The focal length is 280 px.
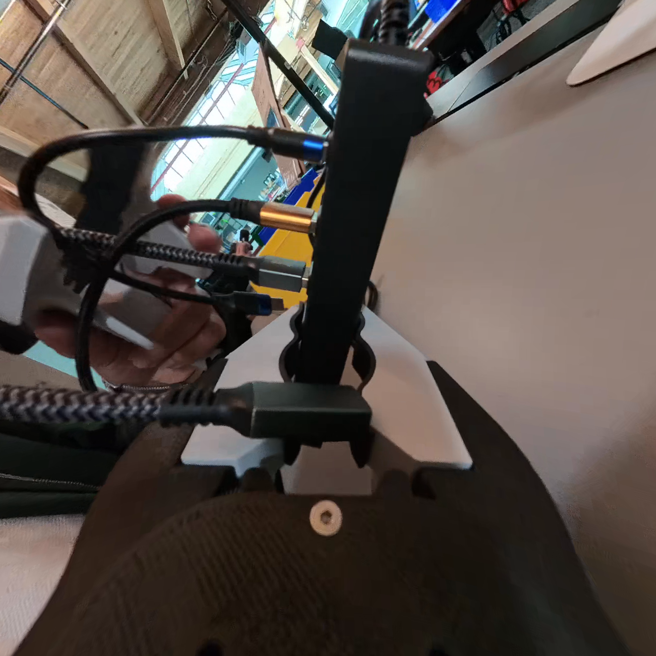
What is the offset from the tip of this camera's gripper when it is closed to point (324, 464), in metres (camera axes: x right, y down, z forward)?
(-0.003, 0.133, 0.087)

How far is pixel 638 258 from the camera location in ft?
0.478

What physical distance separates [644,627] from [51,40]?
5143 mm

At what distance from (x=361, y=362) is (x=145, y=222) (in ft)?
0.341

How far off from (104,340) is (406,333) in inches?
8.86

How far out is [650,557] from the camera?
0.306 ft

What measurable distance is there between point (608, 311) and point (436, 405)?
13.6cm

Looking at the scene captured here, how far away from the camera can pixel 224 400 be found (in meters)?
0.068

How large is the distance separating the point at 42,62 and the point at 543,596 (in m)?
5.170

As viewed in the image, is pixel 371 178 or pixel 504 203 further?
pixel 504 203

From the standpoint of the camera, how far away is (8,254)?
0.238ft

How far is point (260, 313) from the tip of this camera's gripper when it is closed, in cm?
3.8

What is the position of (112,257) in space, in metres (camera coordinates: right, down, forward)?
(-0.091, -0.030, 0.116)

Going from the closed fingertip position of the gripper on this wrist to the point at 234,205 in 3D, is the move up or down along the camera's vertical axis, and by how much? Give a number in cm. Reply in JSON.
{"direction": "up", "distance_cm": 3.4}

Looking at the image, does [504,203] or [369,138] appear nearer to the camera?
[369,138]

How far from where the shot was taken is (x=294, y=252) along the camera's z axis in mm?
484

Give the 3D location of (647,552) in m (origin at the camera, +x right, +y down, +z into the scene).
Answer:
(0.109, 0.077, 0.094)

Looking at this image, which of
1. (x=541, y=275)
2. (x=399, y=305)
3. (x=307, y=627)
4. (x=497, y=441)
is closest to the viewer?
(x=307, y=627)

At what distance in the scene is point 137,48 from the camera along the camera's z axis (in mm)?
3992

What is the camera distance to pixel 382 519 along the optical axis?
5.0 centimetres

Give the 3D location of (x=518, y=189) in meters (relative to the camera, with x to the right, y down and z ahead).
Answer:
(0.173, -0.125, 0.249)

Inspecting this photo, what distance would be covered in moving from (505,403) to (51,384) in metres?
4.464

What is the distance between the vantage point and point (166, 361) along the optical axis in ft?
0.652

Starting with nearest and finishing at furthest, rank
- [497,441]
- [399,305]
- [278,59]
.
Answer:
[497,441] < [399,305] < [278,59]

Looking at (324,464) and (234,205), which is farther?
(324,464)

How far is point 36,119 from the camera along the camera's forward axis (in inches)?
131.13

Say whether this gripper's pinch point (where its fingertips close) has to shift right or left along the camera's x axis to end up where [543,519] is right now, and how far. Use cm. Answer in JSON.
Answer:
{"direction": "right", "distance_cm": 4.2}
